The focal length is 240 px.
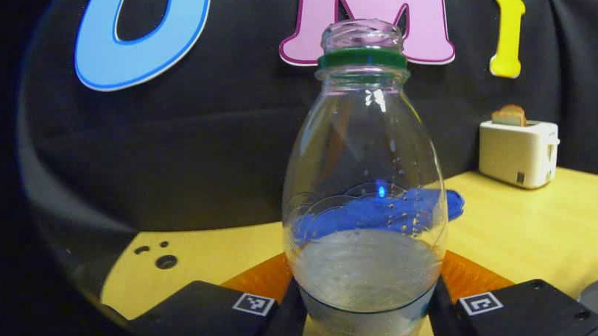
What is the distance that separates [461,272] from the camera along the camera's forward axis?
0.083 meters

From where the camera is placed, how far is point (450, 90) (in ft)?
0.927

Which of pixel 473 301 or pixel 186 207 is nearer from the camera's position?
pixel 473 301

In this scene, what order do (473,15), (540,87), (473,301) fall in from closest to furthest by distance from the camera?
(473,301) → (473,15) → (540,87)

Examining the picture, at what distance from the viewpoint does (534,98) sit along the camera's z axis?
13.00 inches

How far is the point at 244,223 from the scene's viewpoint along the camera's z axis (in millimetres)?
290

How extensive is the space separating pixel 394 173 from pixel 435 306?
0.069 metres

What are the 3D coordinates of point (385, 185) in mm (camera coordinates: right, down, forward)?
(27, 7, 71)

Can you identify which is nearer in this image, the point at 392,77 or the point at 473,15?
the point at 392,77

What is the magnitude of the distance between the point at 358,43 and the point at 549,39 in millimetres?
656

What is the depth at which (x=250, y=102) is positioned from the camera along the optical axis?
23.8 centimetres

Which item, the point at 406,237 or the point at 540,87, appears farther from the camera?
the point at 540,87

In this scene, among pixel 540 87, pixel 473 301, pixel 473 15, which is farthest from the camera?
pixel 540 87

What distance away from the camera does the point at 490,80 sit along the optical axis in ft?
0.952

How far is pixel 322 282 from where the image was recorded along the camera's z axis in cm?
8.1

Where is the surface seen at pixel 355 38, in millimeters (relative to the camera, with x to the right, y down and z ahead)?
(18, -53, 72)

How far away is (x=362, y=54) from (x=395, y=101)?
0.071ft

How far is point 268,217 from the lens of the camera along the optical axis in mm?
293

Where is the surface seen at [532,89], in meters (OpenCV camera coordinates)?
(0.549, -0.199, 0.321)

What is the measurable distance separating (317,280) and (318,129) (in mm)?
65

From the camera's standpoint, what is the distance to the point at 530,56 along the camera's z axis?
285 millimetres
